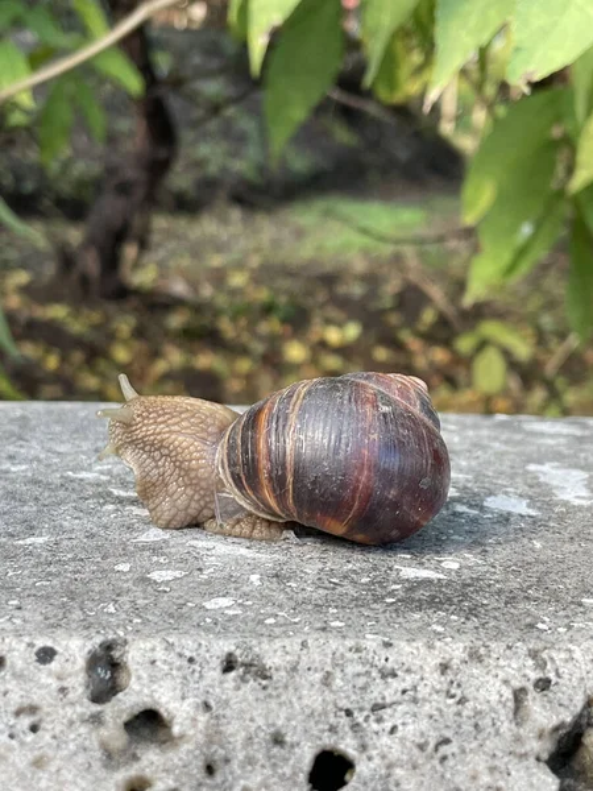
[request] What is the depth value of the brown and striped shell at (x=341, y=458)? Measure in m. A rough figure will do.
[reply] 0.24 metres
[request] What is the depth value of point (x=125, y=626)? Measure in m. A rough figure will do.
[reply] 0.21 metres
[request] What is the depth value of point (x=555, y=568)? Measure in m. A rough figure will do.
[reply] 0.24 metres
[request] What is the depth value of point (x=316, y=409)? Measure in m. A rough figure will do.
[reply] 0.24 metres
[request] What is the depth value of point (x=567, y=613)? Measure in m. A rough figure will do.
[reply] 0.23 metres
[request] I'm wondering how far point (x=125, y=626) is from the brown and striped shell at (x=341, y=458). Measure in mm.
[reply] 48 millimetres
